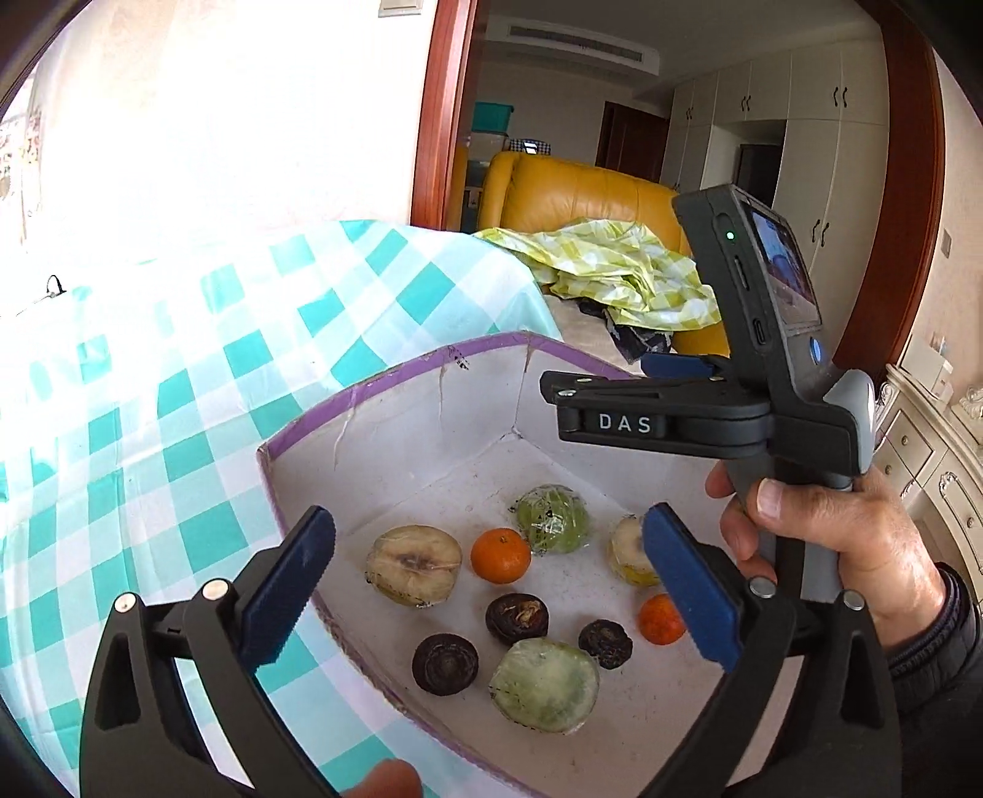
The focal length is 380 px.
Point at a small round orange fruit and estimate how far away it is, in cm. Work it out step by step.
Location: (499, 552)
Edge pixels: (470, 556), (531, 556)
Size in the image = 531 - 470 = 61 px
True size ≈ 4.2 cm
Depth = focal length × true size / size in the image = 380 × 4.2 / 61 = 26.2 cm
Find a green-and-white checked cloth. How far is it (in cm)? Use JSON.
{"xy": [619, 264], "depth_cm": 100.1}
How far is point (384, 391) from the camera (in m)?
0.248
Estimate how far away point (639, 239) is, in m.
1.144
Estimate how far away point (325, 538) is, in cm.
10.2
